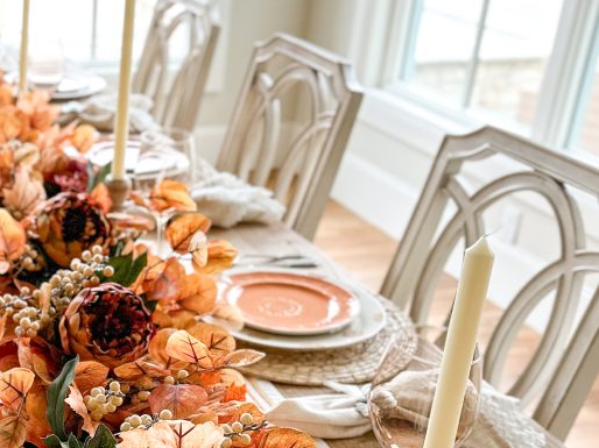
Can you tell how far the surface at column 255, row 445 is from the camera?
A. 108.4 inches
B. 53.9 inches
B. 53.9 inches
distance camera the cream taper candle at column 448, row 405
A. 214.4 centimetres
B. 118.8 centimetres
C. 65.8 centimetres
B. 118.8 centimetres
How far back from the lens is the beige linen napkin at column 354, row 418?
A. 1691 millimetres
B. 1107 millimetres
A. 1691 millimetres
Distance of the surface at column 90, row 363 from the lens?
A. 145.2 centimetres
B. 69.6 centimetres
A. 145.2 centimetres
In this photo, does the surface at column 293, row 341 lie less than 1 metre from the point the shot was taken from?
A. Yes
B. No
B. No
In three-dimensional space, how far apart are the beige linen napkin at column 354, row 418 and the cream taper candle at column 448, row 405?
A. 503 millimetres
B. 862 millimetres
A. 503 millimetres
